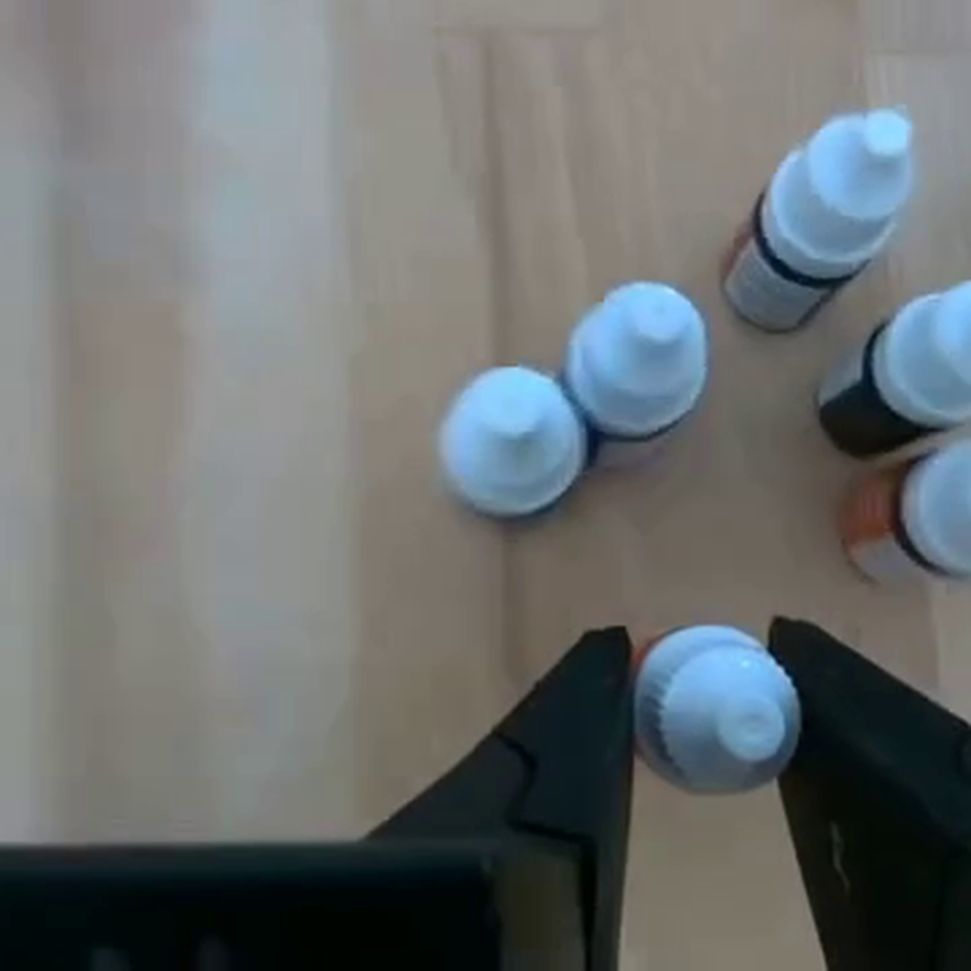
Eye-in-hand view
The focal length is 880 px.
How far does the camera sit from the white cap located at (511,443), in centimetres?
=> about 9.7 centimetres
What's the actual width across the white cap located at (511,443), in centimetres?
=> about 1.7 centimetres
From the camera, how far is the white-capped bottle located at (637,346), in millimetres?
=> about 99 millimetres
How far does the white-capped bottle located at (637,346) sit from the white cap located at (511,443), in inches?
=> about 0.7 inches
